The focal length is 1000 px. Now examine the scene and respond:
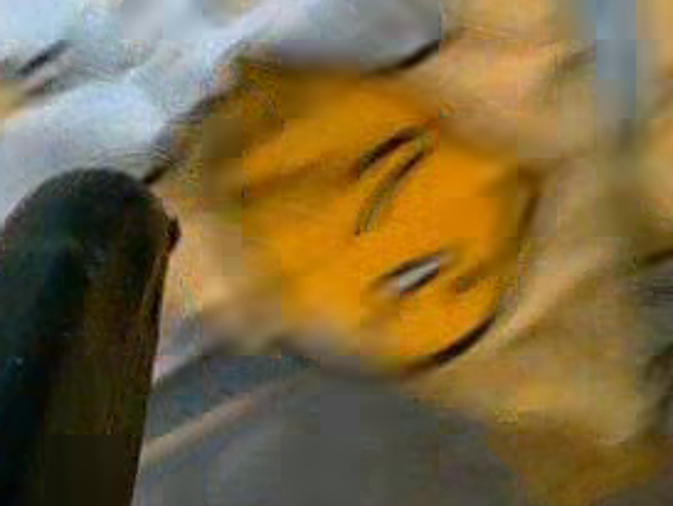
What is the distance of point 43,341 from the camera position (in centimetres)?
7.0

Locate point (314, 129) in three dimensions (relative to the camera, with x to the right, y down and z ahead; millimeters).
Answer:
(-9, -52, 419)

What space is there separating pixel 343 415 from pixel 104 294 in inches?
16.66

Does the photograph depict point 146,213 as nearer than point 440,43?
Yes

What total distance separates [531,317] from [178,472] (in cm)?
17.5

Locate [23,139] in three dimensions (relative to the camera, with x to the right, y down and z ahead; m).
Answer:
(-0.129, -0.047, 0.413)

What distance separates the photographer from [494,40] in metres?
0.411

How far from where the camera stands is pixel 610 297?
1.373 feet

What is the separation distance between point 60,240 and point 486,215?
0.334m

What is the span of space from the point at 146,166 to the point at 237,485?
0.538 ft

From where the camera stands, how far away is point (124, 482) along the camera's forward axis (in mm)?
87

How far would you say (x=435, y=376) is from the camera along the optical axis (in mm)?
396

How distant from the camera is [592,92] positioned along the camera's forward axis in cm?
43.1

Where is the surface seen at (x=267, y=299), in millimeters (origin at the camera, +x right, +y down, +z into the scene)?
(-28, 18, 414)

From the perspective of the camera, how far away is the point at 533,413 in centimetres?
40.0

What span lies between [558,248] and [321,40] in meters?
0.129

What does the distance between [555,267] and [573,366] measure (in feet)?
0.131

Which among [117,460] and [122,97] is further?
[122,97]

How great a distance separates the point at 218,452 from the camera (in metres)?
0.468

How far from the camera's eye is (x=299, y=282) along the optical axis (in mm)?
415

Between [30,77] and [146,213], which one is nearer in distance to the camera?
[146,213]
